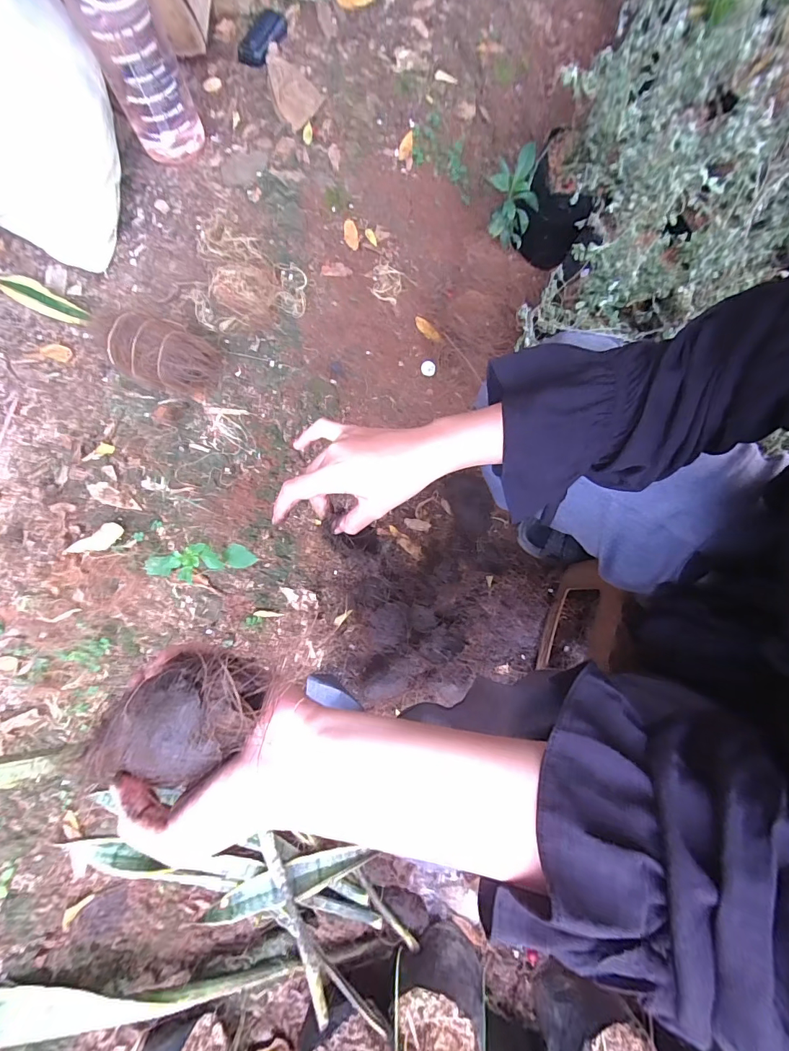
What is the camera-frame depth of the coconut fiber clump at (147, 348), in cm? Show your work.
Edge pixels: (91, 319), (214, 381)
Physical size across the view: about 19.7 cm
Size in the image = sqrt((214 - 91)^2 + (381 - 319)^2) = 138 px
Focal length: about 420 px
Depth = focal length * physical size / size in the image = 420 * 19.7 / 138 = 60.0 cm
